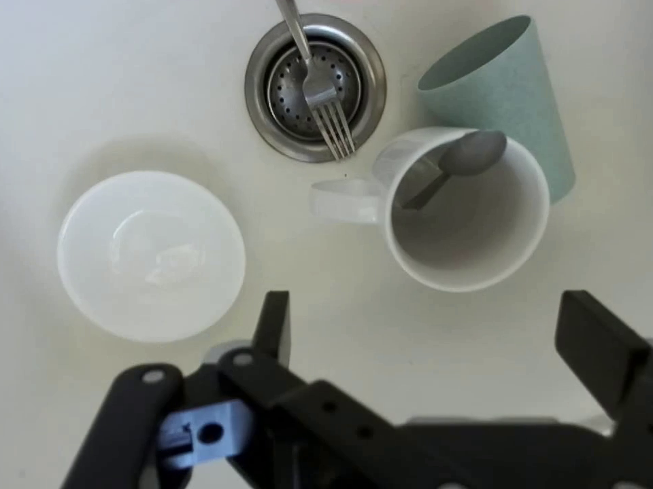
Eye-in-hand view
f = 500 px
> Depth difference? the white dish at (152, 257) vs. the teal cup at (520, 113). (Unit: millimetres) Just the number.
92
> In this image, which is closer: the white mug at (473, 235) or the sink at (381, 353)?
white mug
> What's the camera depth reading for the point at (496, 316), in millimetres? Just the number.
484
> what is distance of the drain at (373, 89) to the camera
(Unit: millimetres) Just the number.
422
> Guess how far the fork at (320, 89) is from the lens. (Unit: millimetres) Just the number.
417
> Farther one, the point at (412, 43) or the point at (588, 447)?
point at (412, 43)
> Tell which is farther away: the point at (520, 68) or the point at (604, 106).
point at (604, 106)
